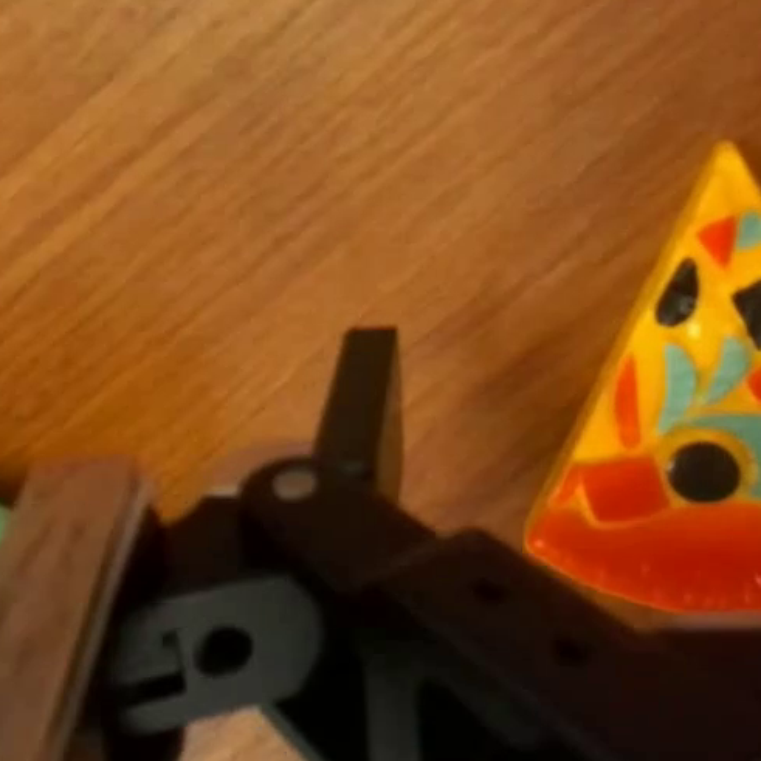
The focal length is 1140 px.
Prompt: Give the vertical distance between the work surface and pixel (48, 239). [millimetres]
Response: 0 mm.

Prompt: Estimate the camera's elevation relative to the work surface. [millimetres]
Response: 170 mm.

